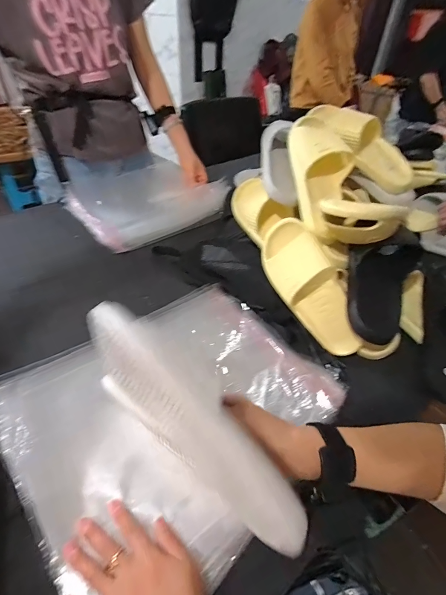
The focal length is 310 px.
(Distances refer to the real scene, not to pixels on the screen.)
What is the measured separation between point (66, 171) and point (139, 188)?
231mm

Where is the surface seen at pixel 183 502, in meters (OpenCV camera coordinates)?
(-0.047, 0.245, 0.370)

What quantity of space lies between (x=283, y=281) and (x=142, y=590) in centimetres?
43.1

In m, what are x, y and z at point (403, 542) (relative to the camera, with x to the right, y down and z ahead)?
(0.352, 0.478, 0.605)

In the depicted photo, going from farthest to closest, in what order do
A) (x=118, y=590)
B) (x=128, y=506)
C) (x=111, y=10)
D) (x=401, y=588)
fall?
(x=111, y=10) → (x=401, y=588) → (x=128, y=506) → (x=118, y=590)

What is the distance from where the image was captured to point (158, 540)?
0.325m

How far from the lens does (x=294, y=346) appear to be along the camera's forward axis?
22.59 inches

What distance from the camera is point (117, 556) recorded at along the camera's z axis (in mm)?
313

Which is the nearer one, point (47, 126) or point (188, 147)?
point (47, 126)

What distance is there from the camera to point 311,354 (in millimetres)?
527

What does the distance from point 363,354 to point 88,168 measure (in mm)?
862

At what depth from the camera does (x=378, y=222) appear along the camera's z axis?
0.436 metres

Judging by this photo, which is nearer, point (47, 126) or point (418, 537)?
point (418, 537)

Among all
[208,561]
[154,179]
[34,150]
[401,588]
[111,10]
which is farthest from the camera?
[154,179]

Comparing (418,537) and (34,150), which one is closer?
(418,537)

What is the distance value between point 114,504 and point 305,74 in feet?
6.081

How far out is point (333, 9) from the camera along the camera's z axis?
55.73 inches

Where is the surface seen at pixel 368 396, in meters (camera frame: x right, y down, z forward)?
(0.242, 0.164, 0.515)

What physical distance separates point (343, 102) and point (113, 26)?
115.7 cm

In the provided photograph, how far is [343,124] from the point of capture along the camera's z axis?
2.102ft

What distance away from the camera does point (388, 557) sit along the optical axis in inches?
23.73

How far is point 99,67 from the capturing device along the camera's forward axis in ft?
2.512

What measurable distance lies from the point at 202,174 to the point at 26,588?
0.995m
